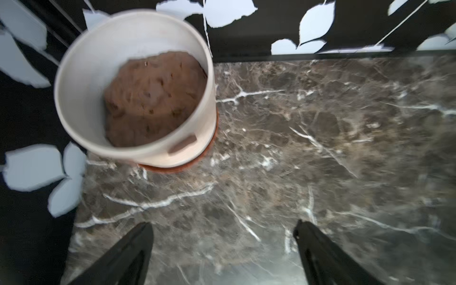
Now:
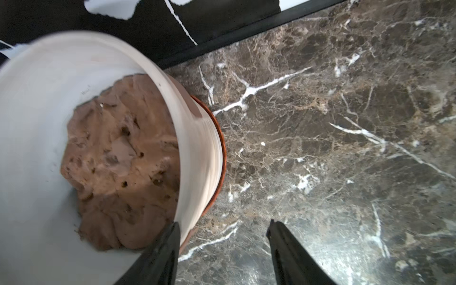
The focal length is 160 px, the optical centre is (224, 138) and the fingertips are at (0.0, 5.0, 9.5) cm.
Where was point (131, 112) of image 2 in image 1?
[169, 71]
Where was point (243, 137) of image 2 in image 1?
[231, 122]
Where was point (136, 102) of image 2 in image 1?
[174, 66]
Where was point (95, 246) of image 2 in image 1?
[114, 144]
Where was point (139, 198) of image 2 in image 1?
[159, 121]
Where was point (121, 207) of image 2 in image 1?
[143, 126]
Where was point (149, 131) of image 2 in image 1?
[179, 84]
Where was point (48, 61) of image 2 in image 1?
[138, 23]
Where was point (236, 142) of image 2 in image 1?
[225, 124]
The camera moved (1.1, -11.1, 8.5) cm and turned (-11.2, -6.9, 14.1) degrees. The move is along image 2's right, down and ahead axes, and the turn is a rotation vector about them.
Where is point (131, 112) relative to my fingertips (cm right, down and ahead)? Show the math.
Same point in image 1: (169, 71)
Lens distortion: small, but non-square pixels can throw off triangulation
Estimated depth ≈ 17.7 cm
Right of the camera ≈ -10.2 cm
Down from the camera ≈ -2.7 cm
Offset = (right, down, depth) - fingertips = (-10.2, -2.7, 17.7) - (0.0, 5.0, 9.5) = (-10.2, -7.7, 8.2) cm
Between the fingers? no
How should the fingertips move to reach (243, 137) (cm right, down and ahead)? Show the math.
Same point in image 1: (231, 122)
Lens distortion: small
Without the rotation = (231, 122) rotated by (11.2, 6.9, -14.1) degrees = (243, 86)
Disparity in y = 86 - 137 = -51 px
Pixels from centre = 86 - 138 = -52 px
Depth = (focal length * move down - pixels from centre * move ahead) / disparity = (160 * (-11.1) - (-52) * 8.5) / (-51) = (-1776 - (-442)) / (-51) = -1334 / (-51) = 26.2 cm
Right of the camera = (x - centre x) * depth / focal length = (243 - 224) * 26.2 / 160 = 3.1 cm
Down from the camera = (y - centre y) * depth / focal length = (137 - 138) * 26.2 / 160 = -0.2 cm
Offset = (right, down, depth) - fingertips = (3.1, -0.2, 26.2) - (0.0, 5.0, 9.5) = (3.1, -5.2, 16.7) cm
Between the fingers? no
